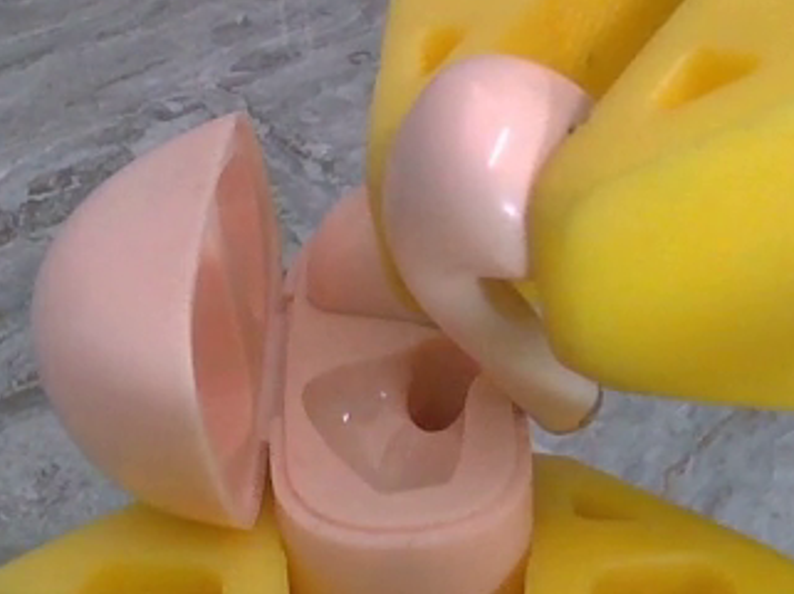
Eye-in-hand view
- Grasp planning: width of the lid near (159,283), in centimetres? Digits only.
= 2.0
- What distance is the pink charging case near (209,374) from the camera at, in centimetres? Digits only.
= 6.8
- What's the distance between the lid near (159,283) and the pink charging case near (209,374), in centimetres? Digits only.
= 0.7
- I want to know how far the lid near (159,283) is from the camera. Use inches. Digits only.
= 2.7
